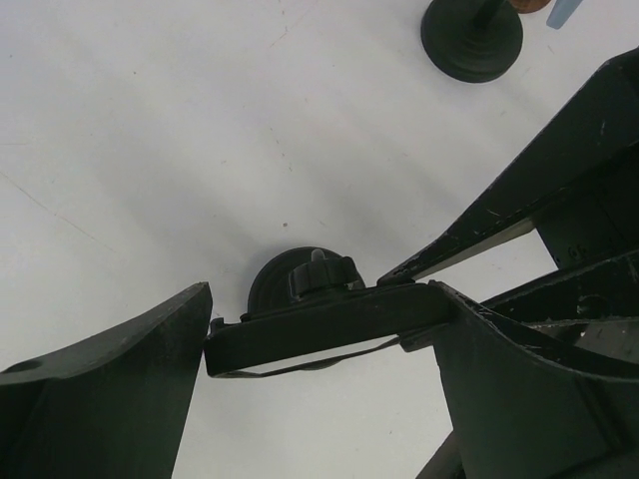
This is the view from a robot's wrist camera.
<question>whats the distance to the phone at (320, 332) from the gripper fingers
(Unit: centimetres) Write numbers in words.</question>
<answer>three centimetres</answer>
